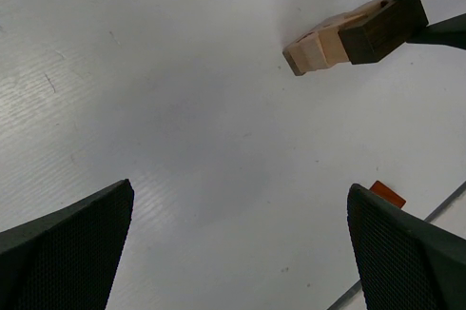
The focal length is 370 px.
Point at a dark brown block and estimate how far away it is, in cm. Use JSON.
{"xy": [369, 39], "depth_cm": 26.9}
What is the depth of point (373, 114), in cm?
44.3
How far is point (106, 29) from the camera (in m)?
0.318
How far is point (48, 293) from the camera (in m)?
0.091
